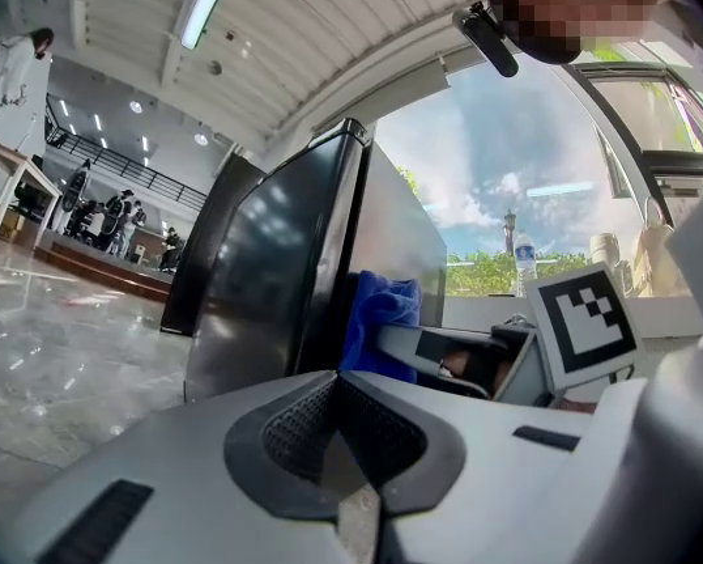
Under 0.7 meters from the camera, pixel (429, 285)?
Yes.
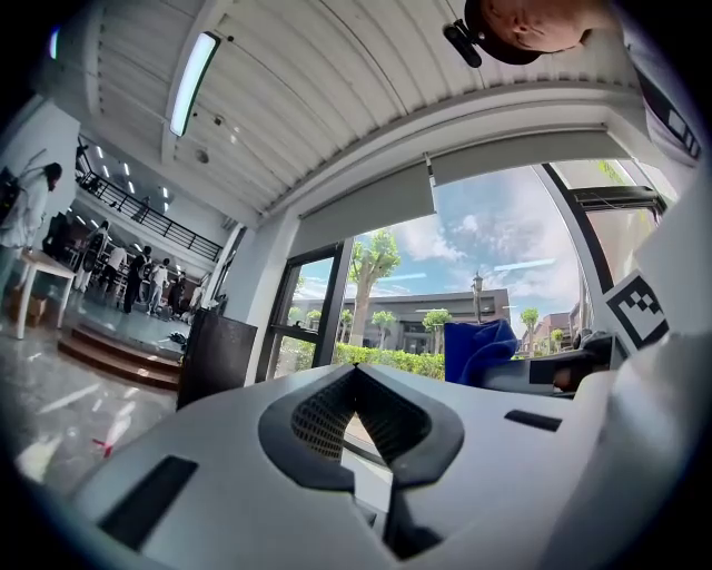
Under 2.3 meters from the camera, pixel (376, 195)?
Yes.
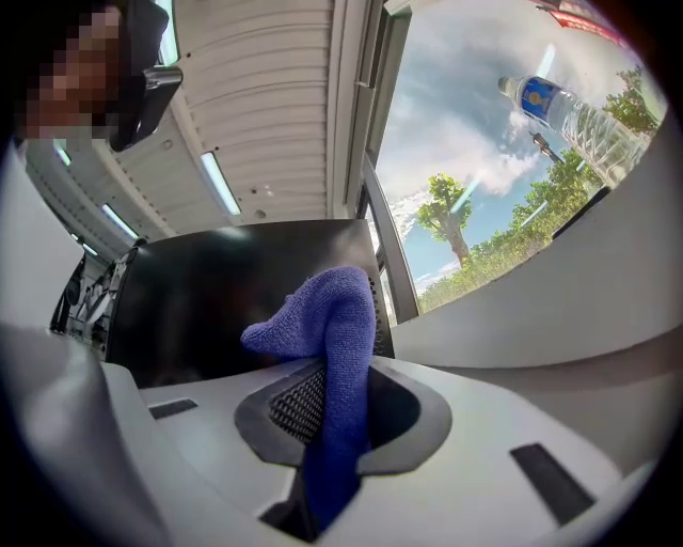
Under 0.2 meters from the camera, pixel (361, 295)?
Yes.
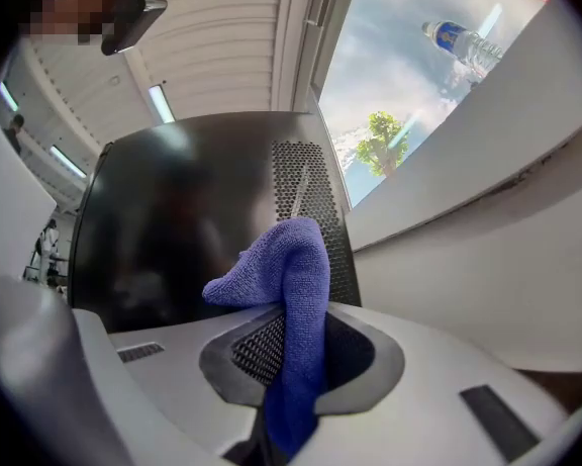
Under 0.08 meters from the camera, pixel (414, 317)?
No.
